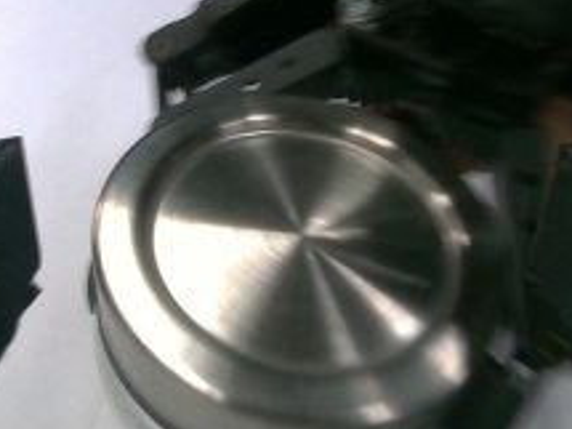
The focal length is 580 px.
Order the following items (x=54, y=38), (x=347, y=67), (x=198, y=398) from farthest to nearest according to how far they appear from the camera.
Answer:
(x=54, y=38)
(x=347, y=67)
(x=198, y=398)

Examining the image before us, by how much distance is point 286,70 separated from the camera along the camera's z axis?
0.422ft

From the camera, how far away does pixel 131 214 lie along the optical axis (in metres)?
0.10

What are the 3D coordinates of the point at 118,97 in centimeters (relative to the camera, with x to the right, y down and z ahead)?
(-10.2, -7.1, 34.6)

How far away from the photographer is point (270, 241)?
0.10m

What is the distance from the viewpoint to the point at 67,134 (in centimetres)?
32.1

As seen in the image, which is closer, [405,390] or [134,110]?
[405,390]

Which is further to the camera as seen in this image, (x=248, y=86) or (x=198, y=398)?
(x=248, y=86)

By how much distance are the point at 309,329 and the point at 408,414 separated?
0.74 inches

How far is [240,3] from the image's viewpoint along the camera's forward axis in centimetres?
12.9

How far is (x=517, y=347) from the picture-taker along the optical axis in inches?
4.79

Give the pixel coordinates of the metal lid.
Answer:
(283, 265)

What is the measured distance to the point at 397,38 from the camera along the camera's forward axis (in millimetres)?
120

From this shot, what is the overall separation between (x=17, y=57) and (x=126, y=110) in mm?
89

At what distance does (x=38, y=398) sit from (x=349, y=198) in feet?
0.58

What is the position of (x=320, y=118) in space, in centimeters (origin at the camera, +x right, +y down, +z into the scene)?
(0.7, -1.9, 11.4)

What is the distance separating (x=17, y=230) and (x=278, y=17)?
0.257 feet

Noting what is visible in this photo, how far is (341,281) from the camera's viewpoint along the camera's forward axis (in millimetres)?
94
